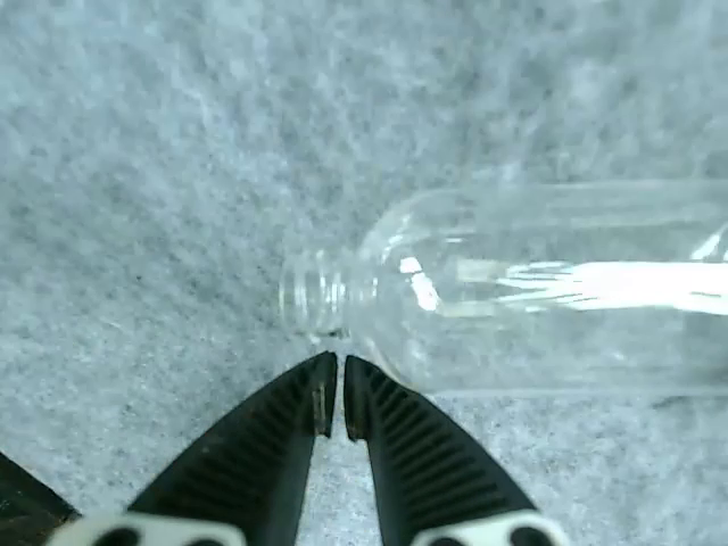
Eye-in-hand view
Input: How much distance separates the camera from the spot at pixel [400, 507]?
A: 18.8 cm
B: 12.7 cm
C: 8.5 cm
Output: C
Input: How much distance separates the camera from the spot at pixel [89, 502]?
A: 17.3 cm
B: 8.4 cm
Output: A
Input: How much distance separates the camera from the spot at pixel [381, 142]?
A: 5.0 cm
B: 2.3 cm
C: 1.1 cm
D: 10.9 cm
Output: D
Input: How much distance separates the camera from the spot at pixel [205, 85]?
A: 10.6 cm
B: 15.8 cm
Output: A
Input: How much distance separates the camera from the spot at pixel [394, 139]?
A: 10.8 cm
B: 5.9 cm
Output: A
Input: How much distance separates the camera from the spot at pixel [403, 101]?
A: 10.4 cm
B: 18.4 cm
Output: A
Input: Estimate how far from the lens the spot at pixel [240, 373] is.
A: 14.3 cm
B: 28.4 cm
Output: A
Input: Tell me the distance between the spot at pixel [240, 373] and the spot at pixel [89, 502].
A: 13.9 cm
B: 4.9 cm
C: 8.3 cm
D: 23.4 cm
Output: C
